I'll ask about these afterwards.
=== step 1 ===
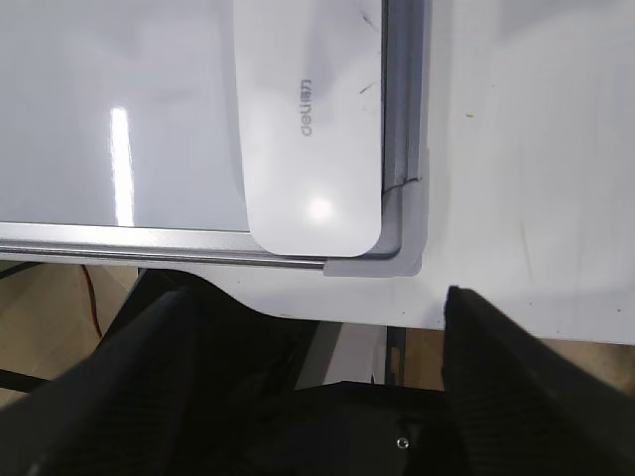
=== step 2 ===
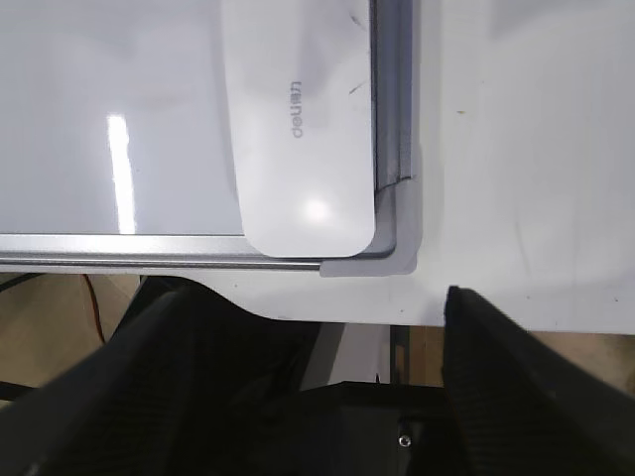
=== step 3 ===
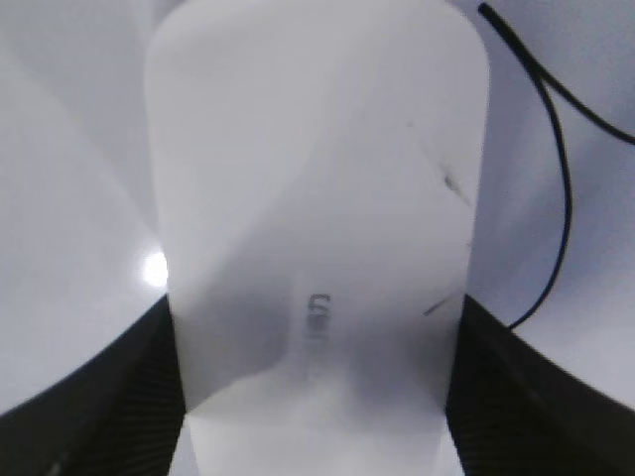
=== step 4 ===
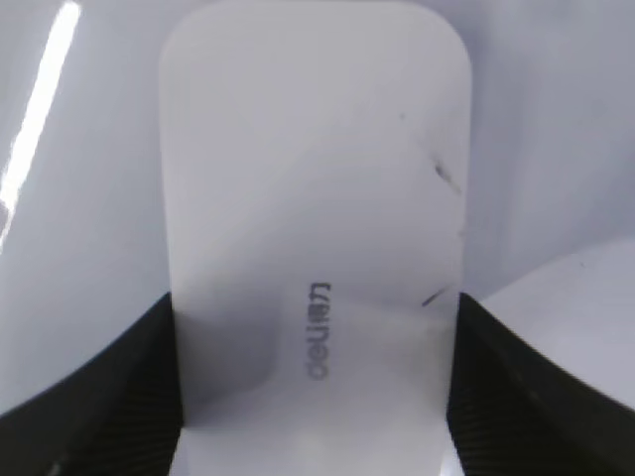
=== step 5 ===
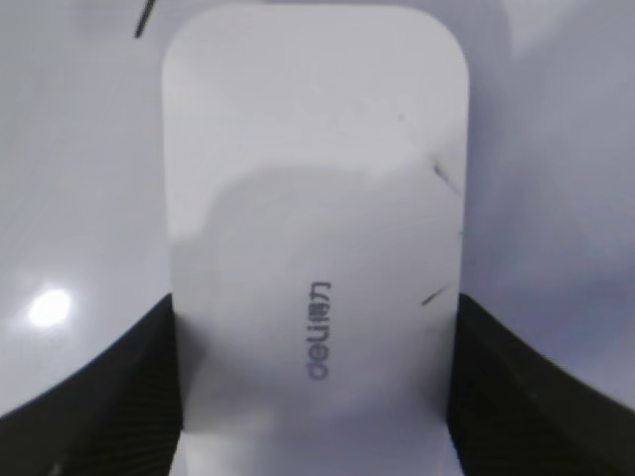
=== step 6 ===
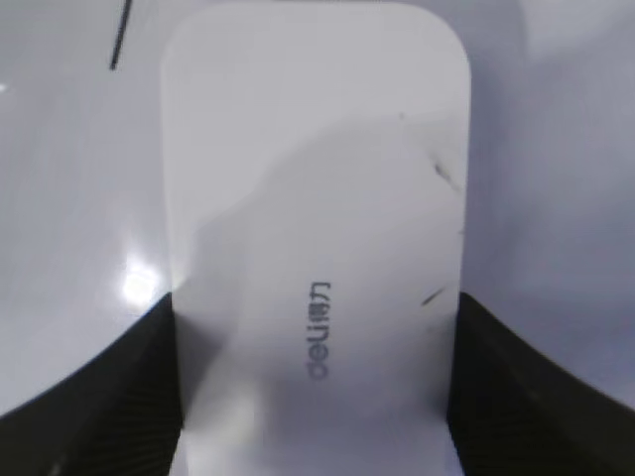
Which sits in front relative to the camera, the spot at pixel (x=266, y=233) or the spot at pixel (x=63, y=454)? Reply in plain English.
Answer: Between the spot at pixel (x=266, y=233) and the spot at pixel (x=63, y=454), the one more in the foreground is the spot at pixel (x=63, y=454).
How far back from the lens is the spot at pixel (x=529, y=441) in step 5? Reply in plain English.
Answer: The spot at pixel (x=529, y=441) in step 5 appears at a camera distance of 7.5cm.
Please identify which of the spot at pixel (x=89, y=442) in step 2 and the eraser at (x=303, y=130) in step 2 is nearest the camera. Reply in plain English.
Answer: Of the two, the spot at pixel (x=89, y=442) in step 2 and the eraser at (x=303, y=130) in step 2, the one nearest the camera is the spot at pixel (x=89, y=442) in step 2.
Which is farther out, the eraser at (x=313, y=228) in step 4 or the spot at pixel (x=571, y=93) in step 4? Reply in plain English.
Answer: Looking at the eraser at (x=313, y=228) in step 4 and the spot at pixel (x=571, y=93) in step 4, the one further back is the spot at pixel (x=571, y=93) in step 4.
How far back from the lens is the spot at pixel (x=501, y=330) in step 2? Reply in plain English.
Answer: The spot at pixel (x=501, y=330) in step 2 appears at a camera distance of 9.3cm.
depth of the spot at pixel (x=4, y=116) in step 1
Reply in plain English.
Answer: The image puts the spot at pixel (x=4, y=116) in step 1 at a depth of 26.8cm.
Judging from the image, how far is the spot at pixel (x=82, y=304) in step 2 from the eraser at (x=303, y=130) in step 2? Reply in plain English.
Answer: The distance of the spot at pixel (x=82, y=304) in step 2 from the eraser at (x=303, y=130) in step 2 is about 130.7cm.
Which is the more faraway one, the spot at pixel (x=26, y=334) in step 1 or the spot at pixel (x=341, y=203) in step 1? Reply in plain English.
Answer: In terms of distance to the camera, between the spot at pixel (x=26, y=334) in step 1 and the spot at pixel (x=341, y=203) in step 1 the larger belongs to the spot at pixel (x=26, y=334) in step 1.
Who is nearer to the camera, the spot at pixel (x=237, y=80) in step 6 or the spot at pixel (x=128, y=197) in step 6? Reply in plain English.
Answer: Of the spot at pixel (x=128, y=197) in step 6 and the spot at pixel (x=237, y=80) in step 6, the one nearer the lens is the spot at pixel (x=237, y=80) in step 6.
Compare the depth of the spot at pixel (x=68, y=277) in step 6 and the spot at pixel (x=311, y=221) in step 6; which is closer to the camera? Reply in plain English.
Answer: Comparing how far the spot at pixel (x=68, y=277) in step 6 and the spot at pixel (x=311, y=221) in step 6 are from the camera, the nearer is the spot at pixel (x=311, y=221) in step 6.
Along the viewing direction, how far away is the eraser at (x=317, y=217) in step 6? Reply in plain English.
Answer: The distance between the lens and the eraser at (x=317, y=217) in step 6 is 9.6cm.
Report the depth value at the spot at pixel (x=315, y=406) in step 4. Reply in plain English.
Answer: The distance between the lens and the spot at pixel (x=315, y=406) in step 4 is 10.5cm.
